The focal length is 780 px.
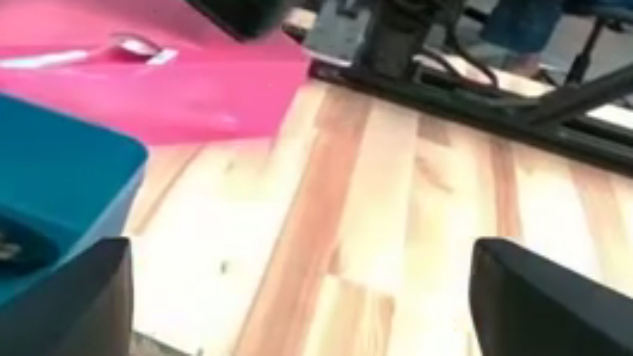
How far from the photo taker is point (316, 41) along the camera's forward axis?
2.492 ft

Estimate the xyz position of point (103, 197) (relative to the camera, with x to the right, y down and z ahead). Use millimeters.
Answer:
(-121, 11, 428)

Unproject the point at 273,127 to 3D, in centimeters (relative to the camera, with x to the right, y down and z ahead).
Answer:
(-3.5, -3.9, 60.1)

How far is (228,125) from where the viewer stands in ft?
1.901

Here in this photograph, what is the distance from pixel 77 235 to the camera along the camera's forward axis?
43.3 centimetres

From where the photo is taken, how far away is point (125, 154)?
41.6cm

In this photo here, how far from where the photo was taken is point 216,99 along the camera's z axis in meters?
0.559

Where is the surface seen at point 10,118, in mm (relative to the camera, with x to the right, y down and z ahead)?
(-172, -34, 418)

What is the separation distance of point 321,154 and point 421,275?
0.145m

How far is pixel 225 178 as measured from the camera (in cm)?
54.1

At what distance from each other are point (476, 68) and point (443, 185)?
24.3 cm

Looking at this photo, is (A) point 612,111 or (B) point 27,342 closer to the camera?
(B) point 27,342

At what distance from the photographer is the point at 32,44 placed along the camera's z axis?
25.39 inches

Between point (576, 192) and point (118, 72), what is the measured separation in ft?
1.305

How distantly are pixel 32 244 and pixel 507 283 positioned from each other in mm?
356

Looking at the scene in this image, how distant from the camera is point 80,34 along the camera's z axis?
2.191 feet

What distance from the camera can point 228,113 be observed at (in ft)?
1.875

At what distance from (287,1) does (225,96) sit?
1.259 feet

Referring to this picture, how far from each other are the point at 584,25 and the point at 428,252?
2.371 meters
